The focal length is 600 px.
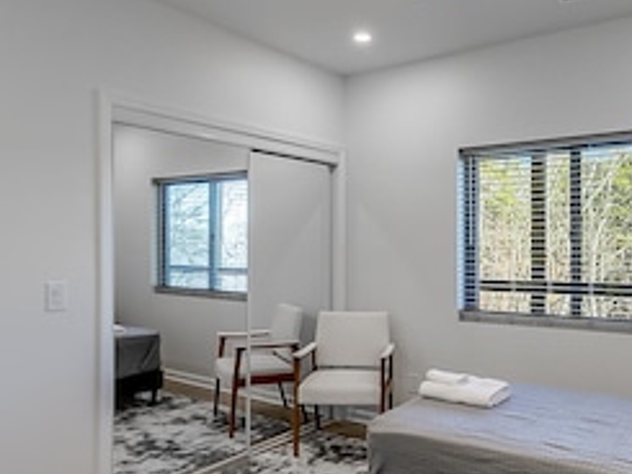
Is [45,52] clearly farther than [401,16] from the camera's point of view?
No

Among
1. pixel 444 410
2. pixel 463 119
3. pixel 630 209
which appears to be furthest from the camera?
pixel 463 119

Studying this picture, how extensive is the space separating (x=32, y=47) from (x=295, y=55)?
180 cm

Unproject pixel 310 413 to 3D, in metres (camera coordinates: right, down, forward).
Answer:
(0.01, 1.33, 4.57)

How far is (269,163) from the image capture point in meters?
4.15

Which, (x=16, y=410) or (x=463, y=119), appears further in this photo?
(x=463, y=119)

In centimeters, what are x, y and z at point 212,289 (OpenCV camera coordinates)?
(-61, 34, 395)

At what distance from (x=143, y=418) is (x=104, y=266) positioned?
119 centimetres

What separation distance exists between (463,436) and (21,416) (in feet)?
6.46

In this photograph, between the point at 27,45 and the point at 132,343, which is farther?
the point at 132,343

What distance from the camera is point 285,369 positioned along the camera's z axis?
415 centimetres

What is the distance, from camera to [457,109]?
407cm

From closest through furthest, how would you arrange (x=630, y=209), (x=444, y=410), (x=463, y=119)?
1. (x=444, y=410)
2. (x=630, y=209)
3. (x=463, y=119)

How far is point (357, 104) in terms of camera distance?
4.62 meters

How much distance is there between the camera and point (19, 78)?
289 cm

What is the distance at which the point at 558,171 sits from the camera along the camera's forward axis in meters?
3.71

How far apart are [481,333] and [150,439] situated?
7.19ft

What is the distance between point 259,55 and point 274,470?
261 centimetres

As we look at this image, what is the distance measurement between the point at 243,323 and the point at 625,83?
2.77 meters

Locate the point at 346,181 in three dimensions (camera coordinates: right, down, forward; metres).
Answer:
(0.29, -0.42, 4.66)

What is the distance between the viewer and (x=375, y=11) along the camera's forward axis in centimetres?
346

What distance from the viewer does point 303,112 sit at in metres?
4.35

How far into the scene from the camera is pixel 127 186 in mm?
3437
